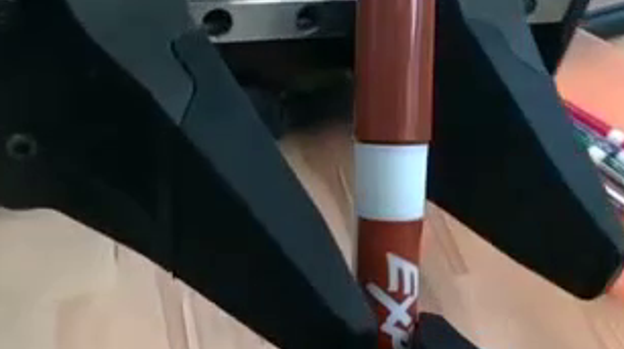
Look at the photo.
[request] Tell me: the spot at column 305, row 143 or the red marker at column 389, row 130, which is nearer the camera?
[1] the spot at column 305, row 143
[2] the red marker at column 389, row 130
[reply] [2]
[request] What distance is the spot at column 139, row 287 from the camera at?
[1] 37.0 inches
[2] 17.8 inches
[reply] [2]
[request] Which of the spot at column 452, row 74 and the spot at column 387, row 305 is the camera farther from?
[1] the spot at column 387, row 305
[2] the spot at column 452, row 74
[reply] [2]
